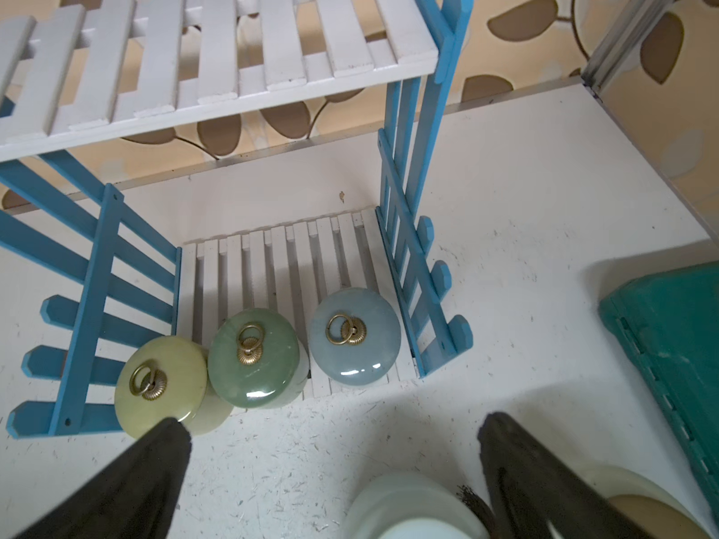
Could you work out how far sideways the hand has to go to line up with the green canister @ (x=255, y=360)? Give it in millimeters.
64 mm left.
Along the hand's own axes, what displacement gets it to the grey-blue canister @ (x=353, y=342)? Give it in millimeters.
20 mm right, 81 mm down, 138 mm forward.
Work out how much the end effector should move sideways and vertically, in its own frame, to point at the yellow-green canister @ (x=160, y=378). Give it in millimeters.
142 mm left, 105 mm down.
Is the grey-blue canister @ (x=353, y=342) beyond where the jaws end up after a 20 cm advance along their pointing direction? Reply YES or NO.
NO.
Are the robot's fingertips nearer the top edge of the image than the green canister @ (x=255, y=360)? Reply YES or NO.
NO.
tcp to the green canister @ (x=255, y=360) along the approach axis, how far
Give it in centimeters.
About 13.2 cm.
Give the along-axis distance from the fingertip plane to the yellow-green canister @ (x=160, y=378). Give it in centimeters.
About 12.2 cm.
